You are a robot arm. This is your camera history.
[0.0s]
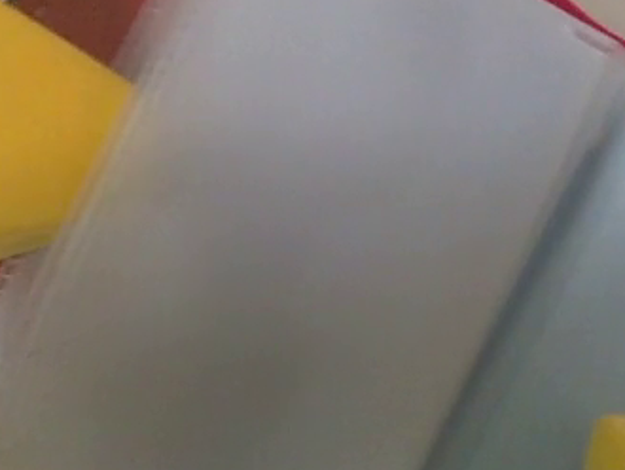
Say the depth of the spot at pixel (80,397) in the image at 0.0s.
84 mm
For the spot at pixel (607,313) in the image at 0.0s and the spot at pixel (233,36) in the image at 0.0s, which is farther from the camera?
The spot at pixel (607,313) in the image at 0.0s
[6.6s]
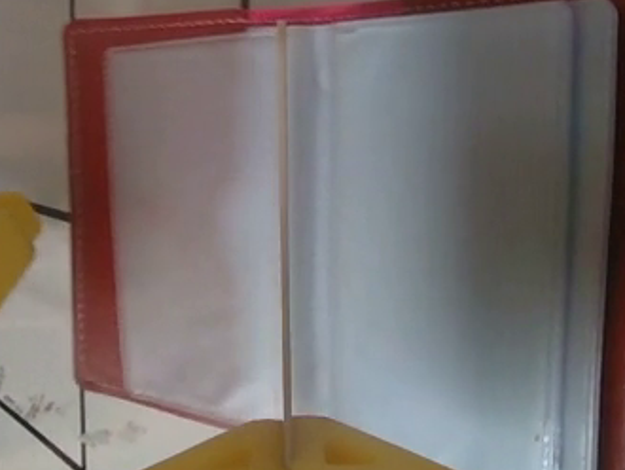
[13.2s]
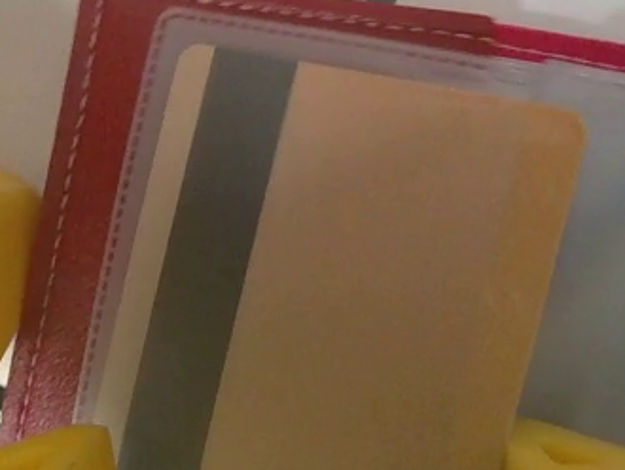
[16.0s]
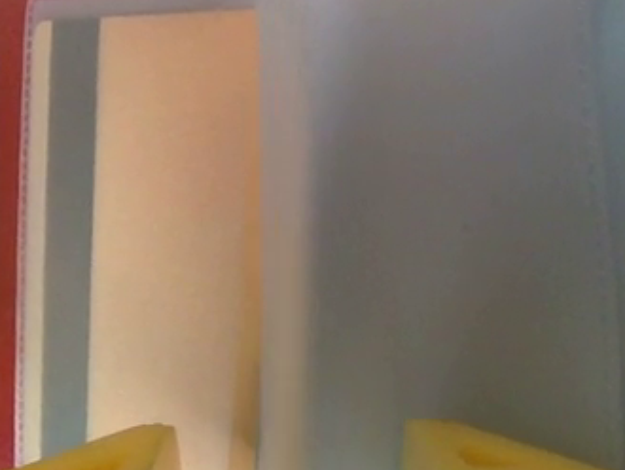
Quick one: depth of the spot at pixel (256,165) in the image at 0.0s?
90 mm
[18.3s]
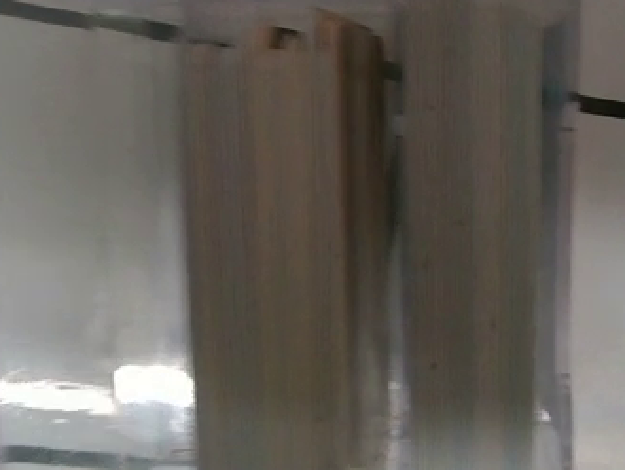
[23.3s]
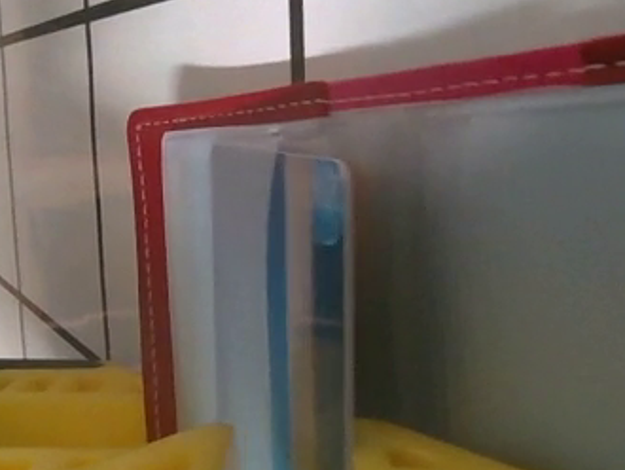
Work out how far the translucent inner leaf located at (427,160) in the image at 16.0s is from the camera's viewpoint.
95 mm
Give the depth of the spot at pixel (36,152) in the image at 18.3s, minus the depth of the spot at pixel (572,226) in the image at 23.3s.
80 mm
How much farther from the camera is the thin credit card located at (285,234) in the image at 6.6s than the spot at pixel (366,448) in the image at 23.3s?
88 mm
